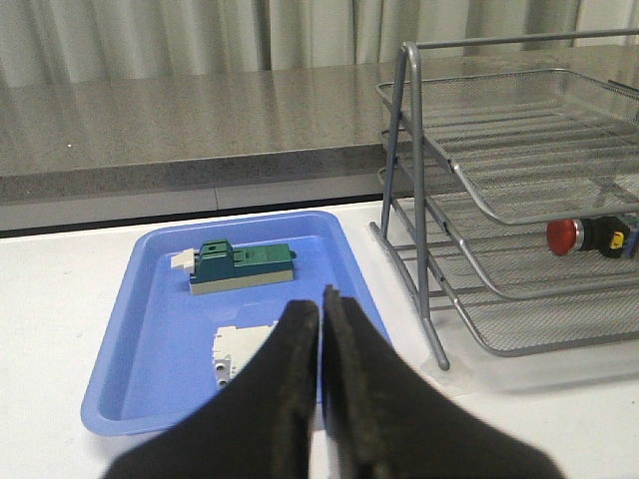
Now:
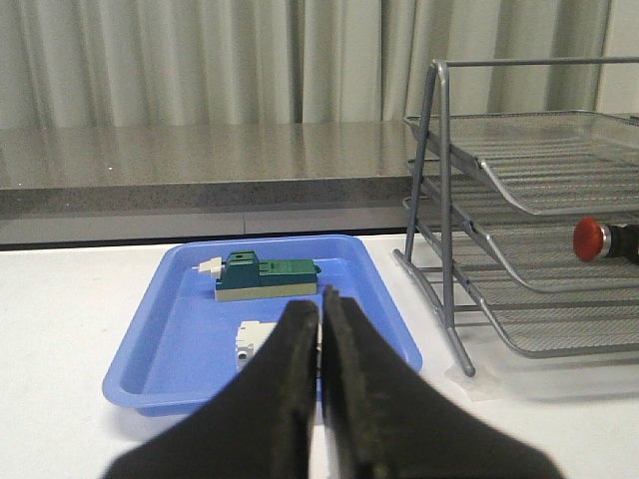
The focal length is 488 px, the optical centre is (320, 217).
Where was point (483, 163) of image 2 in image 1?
[456, 166]
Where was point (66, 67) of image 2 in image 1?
[10, 21]
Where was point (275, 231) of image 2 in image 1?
[248, 204]
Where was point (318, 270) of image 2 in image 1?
[293, 256]
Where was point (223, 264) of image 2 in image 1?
[196, 256]
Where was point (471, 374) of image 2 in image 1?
[446, 368]
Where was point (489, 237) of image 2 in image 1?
[462, 241]
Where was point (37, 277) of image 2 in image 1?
[5, 274]
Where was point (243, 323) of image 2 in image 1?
[219, 330]
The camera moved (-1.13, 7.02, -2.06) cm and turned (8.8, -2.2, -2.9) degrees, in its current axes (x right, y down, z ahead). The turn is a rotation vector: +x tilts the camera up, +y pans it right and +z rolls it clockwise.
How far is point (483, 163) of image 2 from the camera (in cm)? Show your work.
Same point in image 1: (456, 166)
Lens distortion: small
With the camera's turn undone = (456, 166) rotated by (-8.8, 2.2, 2.9) degrees = (477, 248)
Shift in y = 248 - 163 = 85 px
Pixels from centre = 248 - 217 = 31 px
Depth = (focal length * move down - pixels from centre * move ahead) / shift = (488 * 7.02 - 31 * (-2.06)) / 85 = (3425.76 - (-63.86)) / 85 = 3489.62 / 85 = 41.1 cm
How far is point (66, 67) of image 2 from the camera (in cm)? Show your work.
Same point in image 1: (10, 21)
Lens distortion: small
With the camera's turn undone = (10, 21) rotated by (-8.8, 2.2, 2.9) degrees = (58, 93)
Shift in y = 93 - 67 = 26 px
Pixels from centre = 93 - 217 = -124 px
Depth = (focal length * move down - pixels from centre * move ahead) / shift = (488 * 7.02 - (-124) * (-2.06)) / 26 = (3425.76 - 255.44) / 26 = 3170.32 / 26 = 121.9 cm
